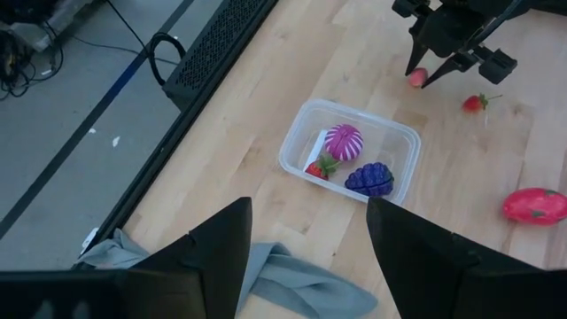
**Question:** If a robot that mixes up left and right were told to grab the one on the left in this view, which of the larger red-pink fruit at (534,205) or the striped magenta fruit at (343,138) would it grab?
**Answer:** the larger red-pink fruit

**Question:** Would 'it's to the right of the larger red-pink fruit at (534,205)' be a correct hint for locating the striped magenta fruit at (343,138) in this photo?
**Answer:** no

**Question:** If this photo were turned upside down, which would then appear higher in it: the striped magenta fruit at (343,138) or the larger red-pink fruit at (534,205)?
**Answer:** the larger red-pink fruit

